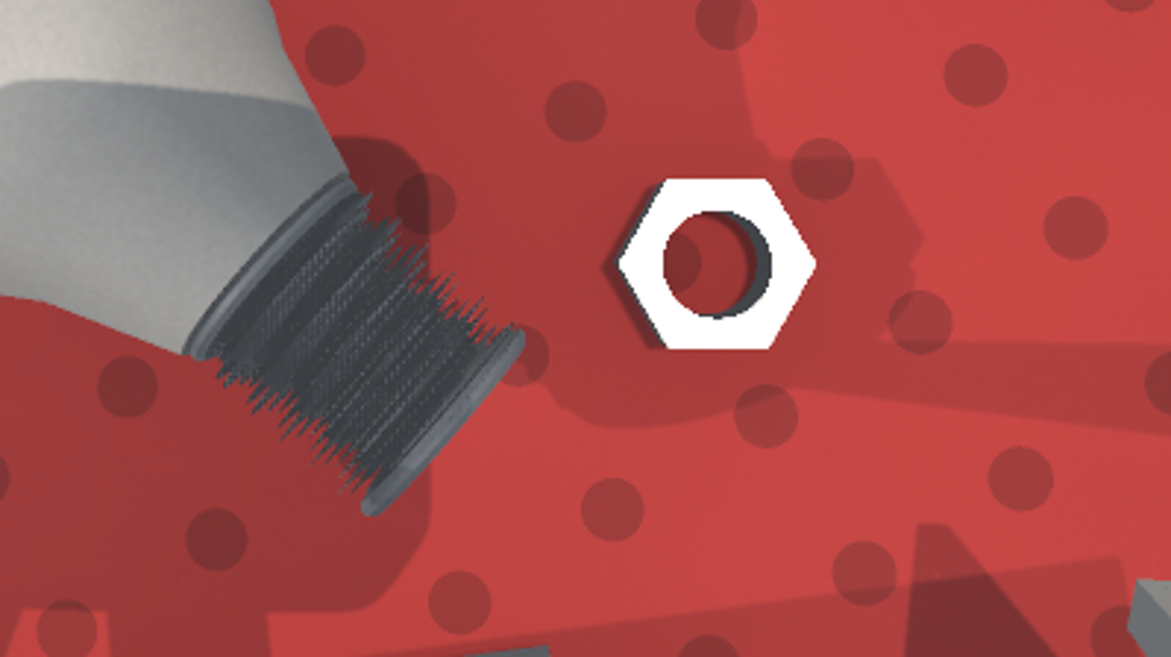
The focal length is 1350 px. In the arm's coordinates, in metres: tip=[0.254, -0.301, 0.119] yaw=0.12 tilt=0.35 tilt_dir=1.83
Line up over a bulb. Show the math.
Bulb: pixel (142, 153)
Going straight down, the gripper lands at: (545, 484)
Error right in the image ≈ -0.039 m
Error up in the image ≈ 0.037 m
Image right, in the arm's axes = (cos(yaw), sin(yaw)) = (cos(0.12), sin(0.12)) = (0.993, 0.120)
Image up, in the arm's axes = (-sin(yaw), cos(yaw)) = (-0.120, 0.993)
Move = error right × image right + error up × image up = -0.039 × (0.993, 0.120) + 0.037 × (-0.120, 0.993) = (-0.043, 0.032) m
Goal = tip + move = (0.254, -0.301) + (-0.043, 0.032) = (0.211, -0.269) m
Length of the move = √((-0.043)² + 0.032²) = 0.054 m
Lined up to begin with (within 0.02 m)? 0.054 ≥ 0.02, so no
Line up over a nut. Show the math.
Nut: pixel (770, 274)
Going straight down, the gripper lands at: (545, 484)
Error right in the image ≈ 0.025 m
Error up in the image ≈ 0.026 m
Image right, in the arm's axes = (cos(yaw), sin(yaw)) = (cos(0.12), sin(0.12)) = (0.993, 0.120)
Image up, in the arm's axes = (-sin(yaw), cos(yaw)) = (-0.120, 0.993)
Move = error right × image right + error up × image up = 0.025 × (0.993, 0.120) + 0.026 × (-0.120, 0.993) = (0.022, 0.029) m
Goal = tip + move = (0.254, -0.301) + (0.022, 0.029) = (0.276, -0.272) m
Length of the move = √(0.022² + 0.029²) = 0.036 m
Lined up to begin with (within 0.02 m)? 0.036 ≥ 0.02, so no
